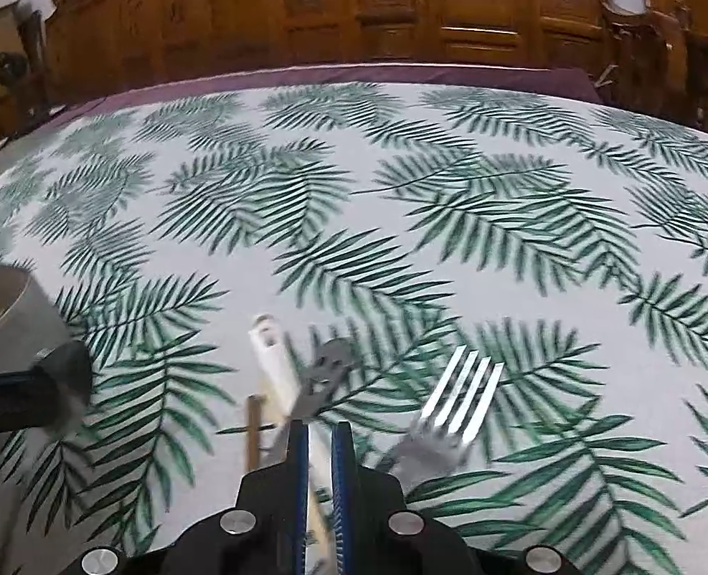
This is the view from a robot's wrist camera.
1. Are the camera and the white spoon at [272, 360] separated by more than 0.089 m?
Yes.
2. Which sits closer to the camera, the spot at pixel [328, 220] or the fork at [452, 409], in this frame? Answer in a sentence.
Of the two, the spot at pixel [328, 220] and the fork at [452, 409], the one nearest the camera is the fork at [452, 409].
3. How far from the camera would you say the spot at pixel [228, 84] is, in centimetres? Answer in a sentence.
The spot at pixel [228, 84] lies at roughly 111 cm from the camera.
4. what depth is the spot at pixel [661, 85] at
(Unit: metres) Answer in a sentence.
The spot at pixel [661, 85] is at a depth of 0.48 m.
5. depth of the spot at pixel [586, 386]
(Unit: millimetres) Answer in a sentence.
The camera is separated from the spot at pixel [586, 386] by 185 mm.
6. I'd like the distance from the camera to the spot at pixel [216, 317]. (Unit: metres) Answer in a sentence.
Looking through the camera, the spot at pixel [216, 317] is about 0.24 m away.
